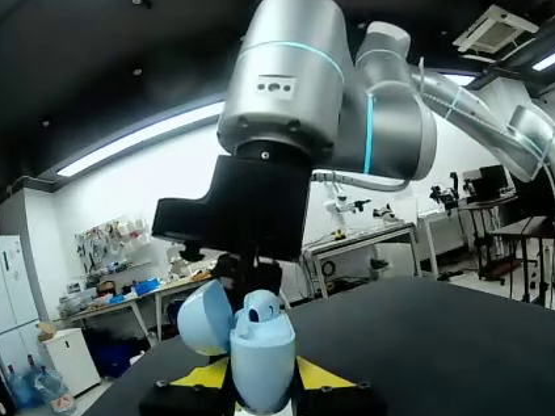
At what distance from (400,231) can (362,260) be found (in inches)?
35.73

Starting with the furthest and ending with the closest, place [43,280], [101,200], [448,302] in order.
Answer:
1. [101,200]
2. [43,280]
3. [448,302]

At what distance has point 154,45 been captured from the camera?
8.031ft

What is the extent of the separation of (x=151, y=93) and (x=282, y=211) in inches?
132.19

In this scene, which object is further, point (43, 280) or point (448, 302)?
point (43, 280)

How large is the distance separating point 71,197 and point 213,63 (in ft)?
8.600

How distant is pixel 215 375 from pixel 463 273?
335.6 cm

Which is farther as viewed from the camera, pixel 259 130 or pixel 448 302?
pixel 448 302

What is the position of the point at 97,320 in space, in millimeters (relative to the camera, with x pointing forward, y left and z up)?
(2656, 2211, -1290)

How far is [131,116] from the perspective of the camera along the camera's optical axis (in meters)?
2.836

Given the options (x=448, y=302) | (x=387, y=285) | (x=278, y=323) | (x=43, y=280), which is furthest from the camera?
(x=43, y=280)

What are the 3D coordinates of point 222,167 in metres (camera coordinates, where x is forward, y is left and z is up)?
(0.184, 0.037, 0.028)

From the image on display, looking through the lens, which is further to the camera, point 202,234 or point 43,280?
point 43,280

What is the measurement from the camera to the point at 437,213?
2.615m

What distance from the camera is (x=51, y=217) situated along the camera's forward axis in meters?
2.970

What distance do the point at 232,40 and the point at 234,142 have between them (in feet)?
10.707

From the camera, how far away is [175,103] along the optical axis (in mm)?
2892

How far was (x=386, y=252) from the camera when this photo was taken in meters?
2.979

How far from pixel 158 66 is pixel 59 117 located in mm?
1508

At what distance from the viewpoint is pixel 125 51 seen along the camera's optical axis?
235.3cm

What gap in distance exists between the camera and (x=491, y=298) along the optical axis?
33.3cm

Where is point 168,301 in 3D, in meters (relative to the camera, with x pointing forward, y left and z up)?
(2.656, 1.161, -0.960)

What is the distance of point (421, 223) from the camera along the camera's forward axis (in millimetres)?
2744
